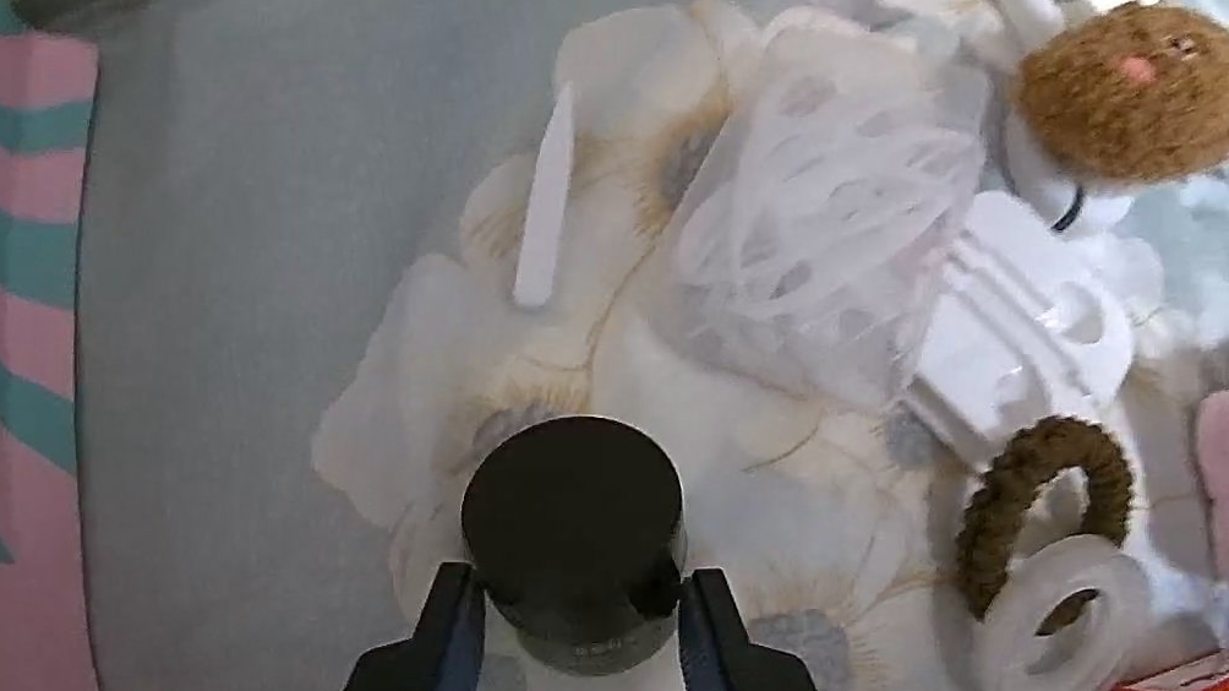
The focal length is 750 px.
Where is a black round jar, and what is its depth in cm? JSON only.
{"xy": [574, 538], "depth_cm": 11.7}
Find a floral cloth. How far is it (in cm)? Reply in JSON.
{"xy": [217, 262], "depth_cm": 15.8}
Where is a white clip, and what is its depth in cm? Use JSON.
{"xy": [1010, 348], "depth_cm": 14.9}
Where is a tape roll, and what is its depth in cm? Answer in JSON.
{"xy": [1053, 627], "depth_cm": 13.6}
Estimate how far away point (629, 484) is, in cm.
12.1
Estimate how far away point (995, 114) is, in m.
0.169
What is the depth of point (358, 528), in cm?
14.5
